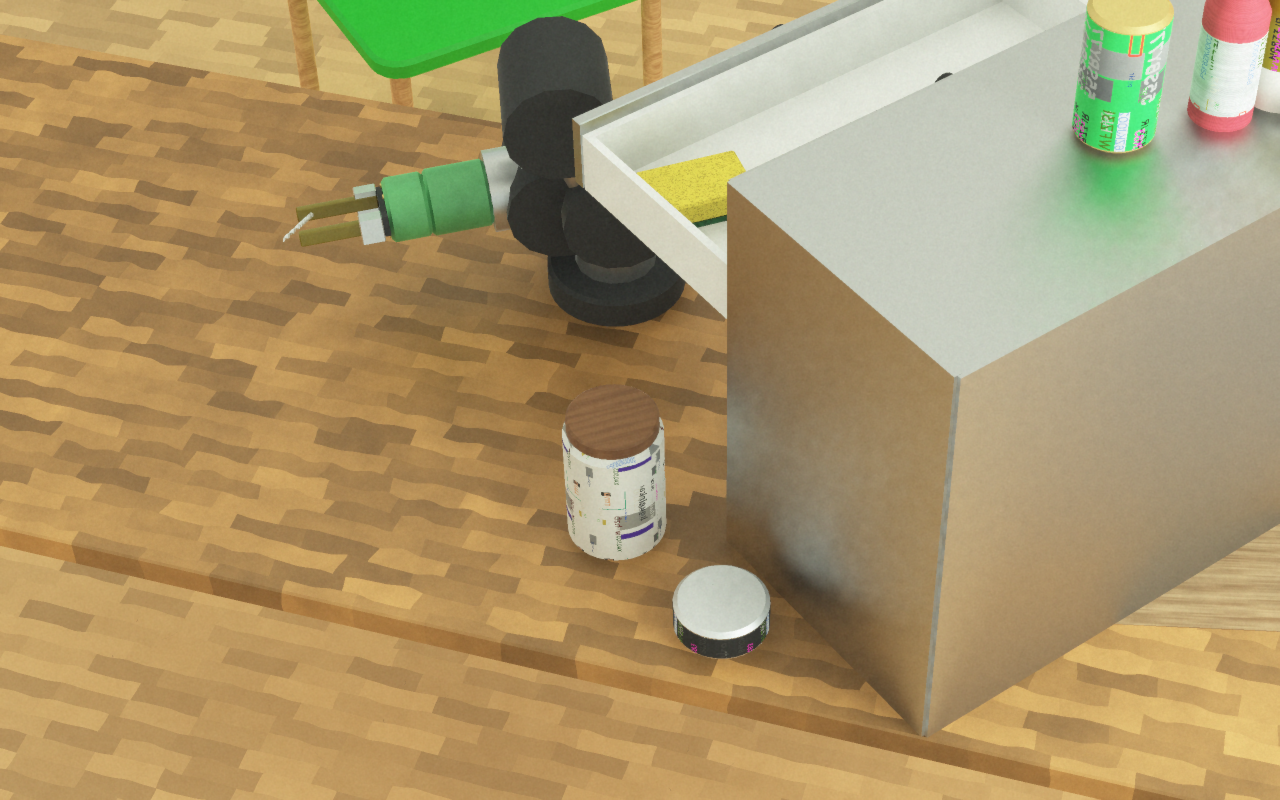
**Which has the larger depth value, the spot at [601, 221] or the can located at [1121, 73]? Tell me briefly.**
The spot at [601, 221], I'd say.

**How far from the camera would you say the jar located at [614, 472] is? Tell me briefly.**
6.9 feet.

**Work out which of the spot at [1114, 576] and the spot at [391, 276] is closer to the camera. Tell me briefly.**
The spot at [1114, 576] sits closer.

